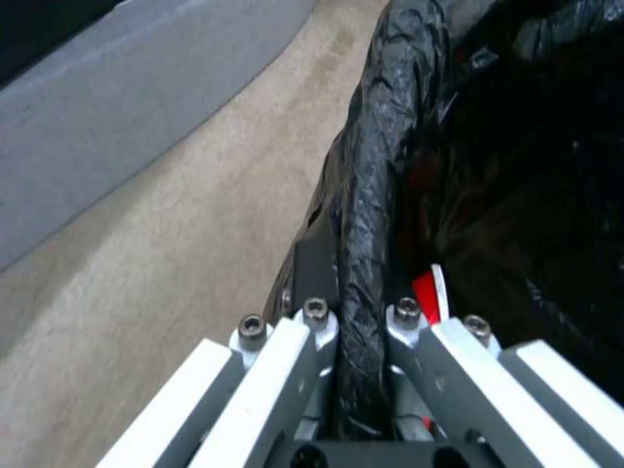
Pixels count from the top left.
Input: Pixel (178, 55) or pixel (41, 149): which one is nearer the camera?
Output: pixel (41, 149)
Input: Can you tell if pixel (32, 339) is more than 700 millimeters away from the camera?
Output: No
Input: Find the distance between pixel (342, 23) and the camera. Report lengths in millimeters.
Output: 809
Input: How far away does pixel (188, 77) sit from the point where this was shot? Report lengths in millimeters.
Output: 513
